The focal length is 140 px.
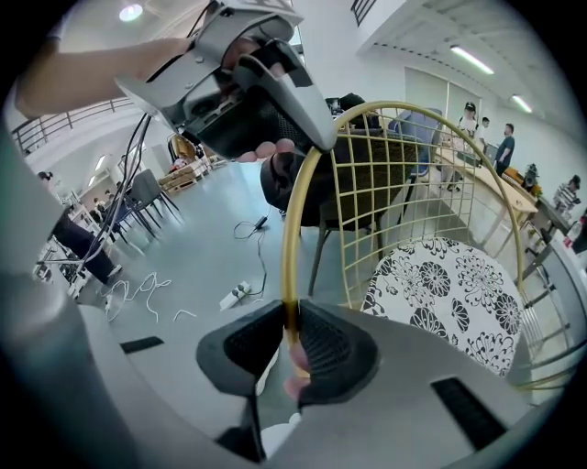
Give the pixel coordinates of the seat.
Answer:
(448, 293)

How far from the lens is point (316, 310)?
86 mm

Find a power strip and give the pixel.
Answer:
(233, 295)

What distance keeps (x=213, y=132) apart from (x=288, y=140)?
69mm

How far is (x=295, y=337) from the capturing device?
0.10m

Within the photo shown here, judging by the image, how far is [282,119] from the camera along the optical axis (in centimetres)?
10.5

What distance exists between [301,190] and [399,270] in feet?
0.79

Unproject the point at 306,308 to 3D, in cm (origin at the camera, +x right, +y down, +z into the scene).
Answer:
(1.0, 5.5, 9.3)

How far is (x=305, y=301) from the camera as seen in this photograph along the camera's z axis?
0.329 feet

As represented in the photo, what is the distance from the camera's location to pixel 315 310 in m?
0.09

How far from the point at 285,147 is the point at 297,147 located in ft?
0.04

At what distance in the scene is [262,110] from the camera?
9.4 centimetres

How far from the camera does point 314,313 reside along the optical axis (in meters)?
0.08

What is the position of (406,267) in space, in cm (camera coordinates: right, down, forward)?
(22.0, 6.6, 22.1)

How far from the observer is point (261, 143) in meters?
0.12
